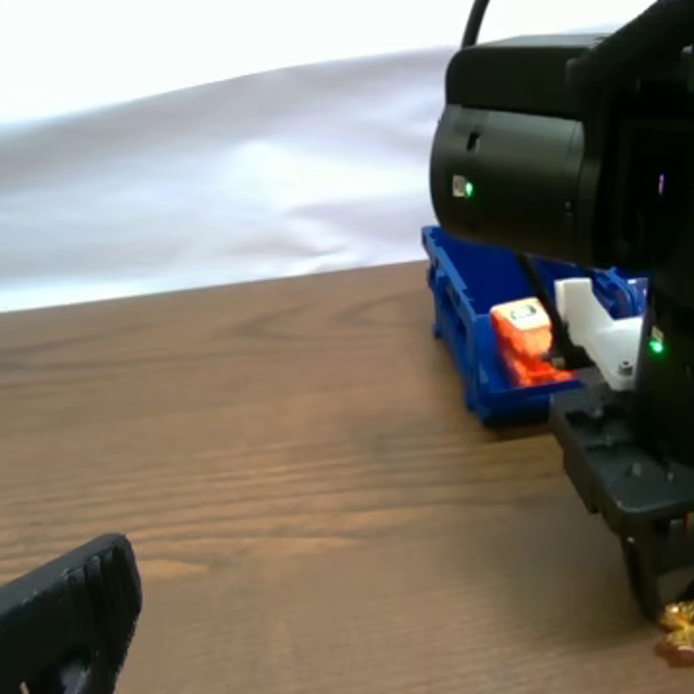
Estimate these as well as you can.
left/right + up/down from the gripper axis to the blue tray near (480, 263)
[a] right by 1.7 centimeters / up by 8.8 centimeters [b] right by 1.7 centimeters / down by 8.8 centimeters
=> b
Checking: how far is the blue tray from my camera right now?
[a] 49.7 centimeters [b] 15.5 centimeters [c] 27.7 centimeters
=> a
